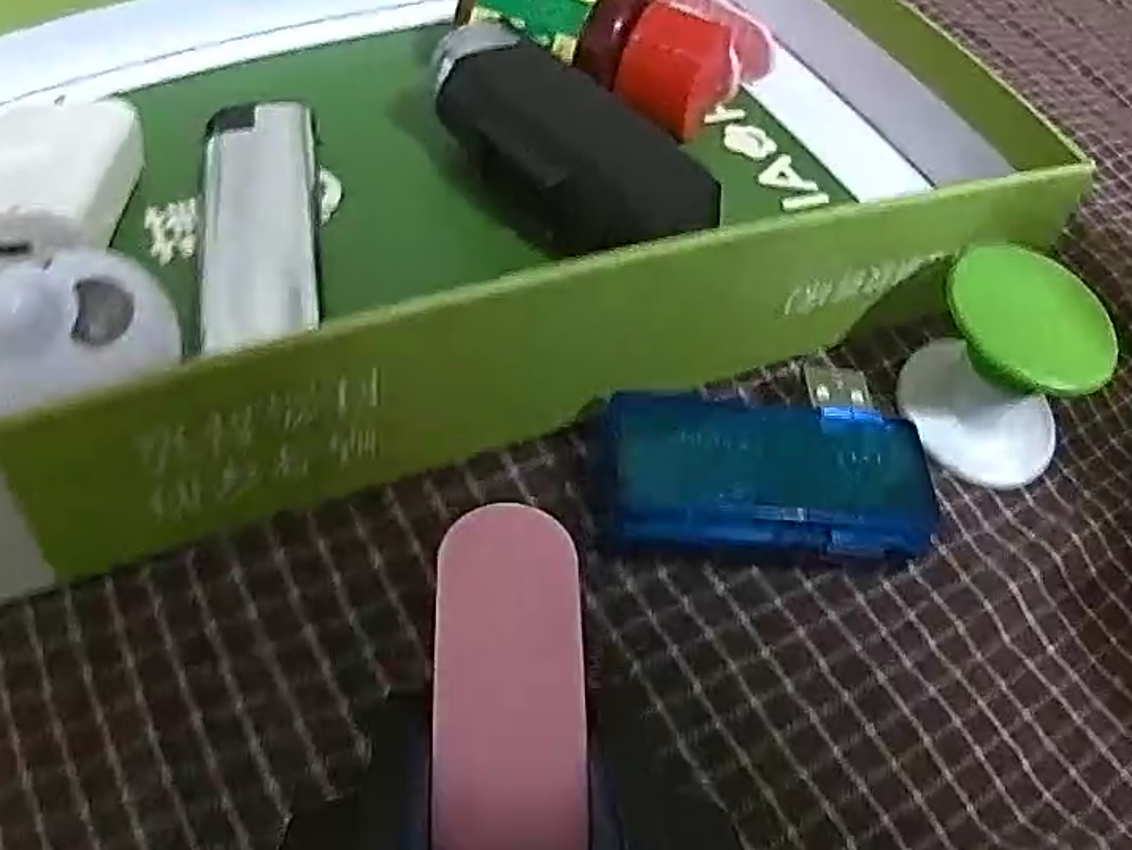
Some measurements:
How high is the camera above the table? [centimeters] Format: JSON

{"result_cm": 12.3}

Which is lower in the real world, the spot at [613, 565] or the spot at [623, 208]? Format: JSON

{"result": "spot at [613, 565]"}

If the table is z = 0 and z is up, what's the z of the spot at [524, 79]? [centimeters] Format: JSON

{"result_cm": 2.9}

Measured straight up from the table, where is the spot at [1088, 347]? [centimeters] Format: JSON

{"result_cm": 2.9}

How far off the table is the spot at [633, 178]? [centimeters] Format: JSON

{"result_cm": 2.8}

